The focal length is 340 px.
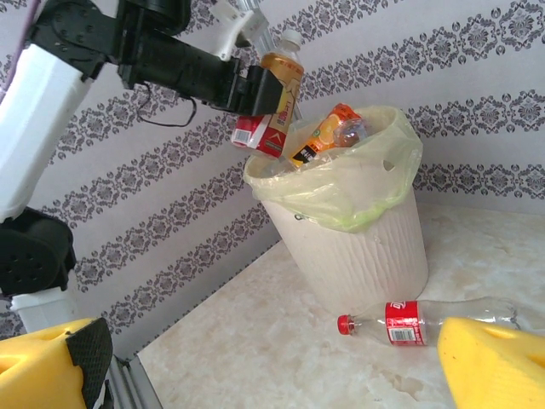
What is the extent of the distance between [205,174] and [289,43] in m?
0.48

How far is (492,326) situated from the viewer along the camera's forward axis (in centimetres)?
8.3

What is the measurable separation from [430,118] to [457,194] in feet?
0.59

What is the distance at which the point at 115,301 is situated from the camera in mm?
777

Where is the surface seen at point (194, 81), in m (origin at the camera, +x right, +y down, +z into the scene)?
(-0.091, -0.148, 0.390)

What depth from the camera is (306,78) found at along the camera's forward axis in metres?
0.88

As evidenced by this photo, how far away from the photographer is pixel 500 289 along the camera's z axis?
20.31 inches

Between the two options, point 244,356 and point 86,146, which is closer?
point 244,356

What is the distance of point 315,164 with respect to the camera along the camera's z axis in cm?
42.7

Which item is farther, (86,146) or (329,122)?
(86,146)

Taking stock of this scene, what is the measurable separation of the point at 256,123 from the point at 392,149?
182mm

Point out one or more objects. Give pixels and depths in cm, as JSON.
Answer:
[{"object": "bin", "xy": [358, 256], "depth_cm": 49.8}, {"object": "pale yellow liner", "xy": [341, 200], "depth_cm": 44.9}]

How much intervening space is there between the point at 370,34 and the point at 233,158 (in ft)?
1.44

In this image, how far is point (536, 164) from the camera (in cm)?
57.7

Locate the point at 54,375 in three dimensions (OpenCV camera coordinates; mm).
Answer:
(-47, 36, 71)

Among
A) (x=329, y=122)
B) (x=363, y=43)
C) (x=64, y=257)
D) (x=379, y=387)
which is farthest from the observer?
(x=363, y=43)

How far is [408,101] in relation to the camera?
69.9cm

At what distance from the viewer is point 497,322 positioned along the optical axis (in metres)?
0.42
